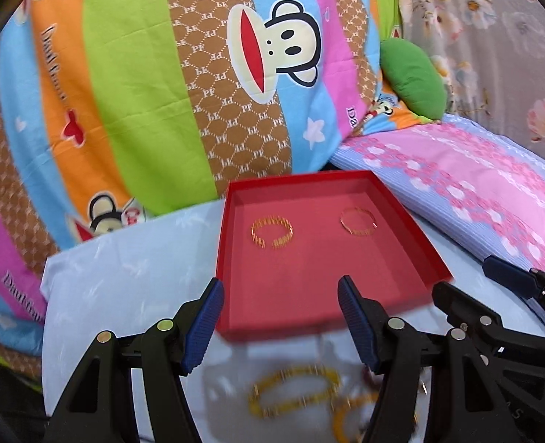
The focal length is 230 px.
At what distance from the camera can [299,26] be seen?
0.965 feet

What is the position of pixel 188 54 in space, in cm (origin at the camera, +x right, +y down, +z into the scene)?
(-12.7, -24.6, 25.0)

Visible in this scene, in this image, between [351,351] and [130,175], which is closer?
[351,351]

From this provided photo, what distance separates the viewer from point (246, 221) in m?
0.35

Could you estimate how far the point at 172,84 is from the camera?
267mm

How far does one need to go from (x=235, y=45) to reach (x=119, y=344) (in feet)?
1.24

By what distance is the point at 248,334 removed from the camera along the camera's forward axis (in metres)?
0.18

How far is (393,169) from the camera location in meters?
0.37

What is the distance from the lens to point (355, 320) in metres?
0.09

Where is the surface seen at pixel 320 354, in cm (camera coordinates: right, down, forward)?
(4.6, 12.8, 18.7)

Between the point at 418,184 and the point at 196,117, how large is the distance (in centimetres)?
38.0

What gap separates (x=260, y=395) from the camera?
0.525 ft

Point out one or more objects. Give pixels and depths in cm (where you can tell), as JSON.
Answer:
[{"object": "green cushion", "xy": [413, 77], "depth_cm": 53.3}, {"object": "twisted gold open cuff", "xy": [272, 231], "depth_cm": 32.6}, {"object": "yellow beaded bracelet", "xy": [294, 389]}, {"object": "large striped cartoon-monkey pillow", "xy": [169, 92], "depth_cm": 27.0}, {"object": "thin gold bangle", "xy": [358, 221]}, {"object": "red tray", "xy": [418, 239], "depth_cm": 23.6}]

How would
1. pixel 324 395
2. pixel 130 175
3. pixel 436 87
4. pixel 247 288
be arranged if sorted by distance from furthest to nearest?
pixel 436 87, pixel 130 175, pixel 247 288, pixel 324 395

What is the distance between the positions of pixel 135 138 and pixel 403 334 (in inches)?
14.31

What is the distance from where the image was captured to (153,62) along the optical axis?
23.8 centimetres

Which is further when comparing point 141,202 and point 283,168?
point 283,168

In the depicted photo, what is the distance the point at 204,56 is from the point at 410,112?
2.171 feet
